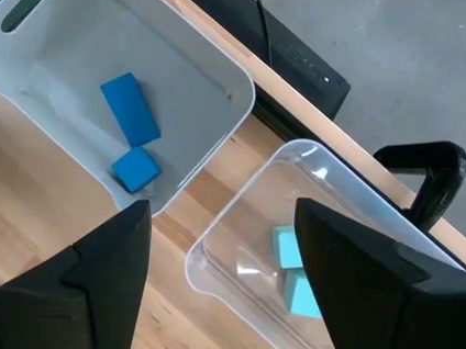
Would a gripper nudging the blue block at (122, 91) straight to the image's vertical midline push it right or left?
right

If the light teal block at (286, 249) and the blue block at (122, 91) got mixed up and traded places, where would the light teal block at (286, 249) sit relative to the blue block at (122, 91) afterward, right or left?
left

